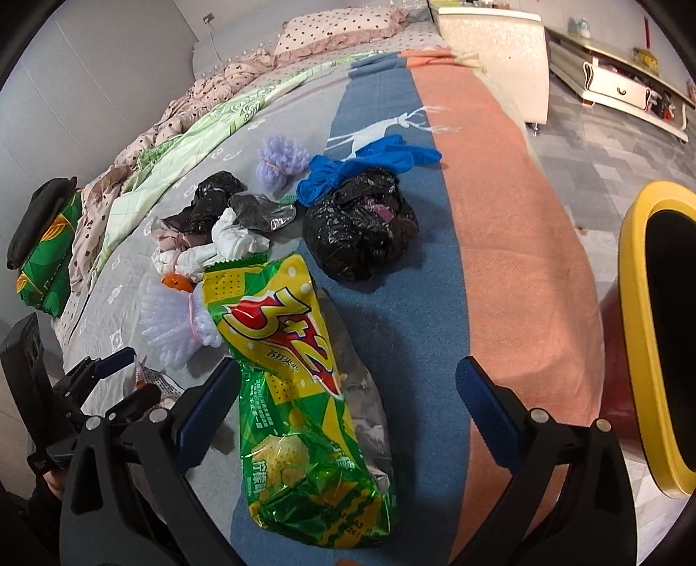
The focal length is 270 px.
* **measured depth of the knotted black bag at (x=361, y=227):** 15.1 centimetres.
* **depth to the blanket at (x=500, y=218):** 17.6 centimetres.
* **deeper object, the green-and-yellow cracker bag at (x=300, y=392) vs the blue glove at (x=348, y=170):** The blue glove.
